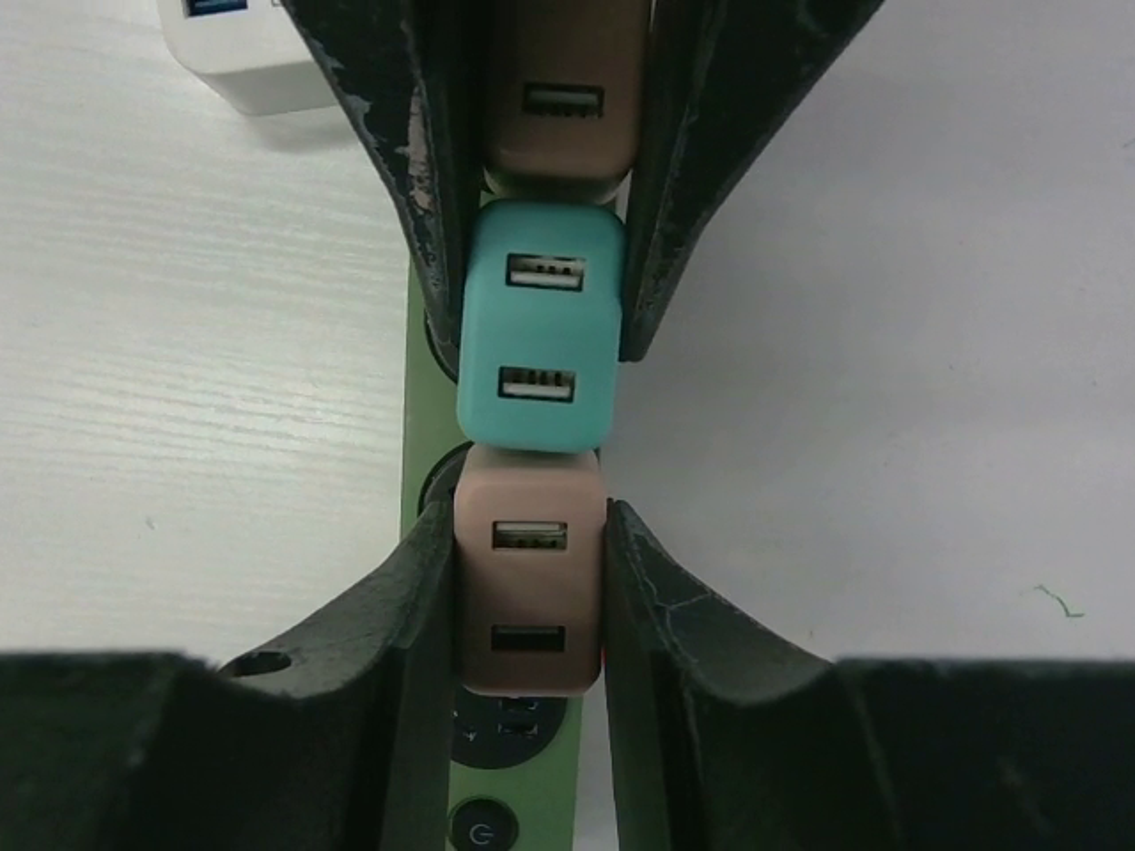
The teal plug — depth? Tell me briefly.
About 12.0 centimeters.
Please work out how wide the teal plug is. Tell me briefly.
Close to 2.4 centimeters.
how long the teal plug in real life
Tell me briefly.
Somewhere around 3.9 centimeters.
